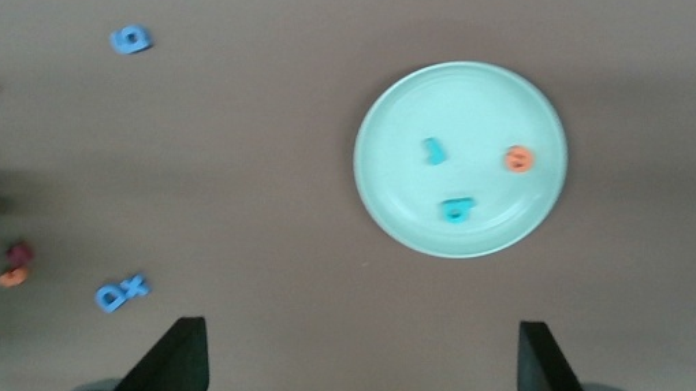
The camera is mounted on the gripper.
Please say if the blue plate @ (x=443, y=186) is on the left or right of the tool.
Right

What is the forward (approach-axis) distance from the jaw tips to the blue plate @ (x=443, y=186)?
369 mm

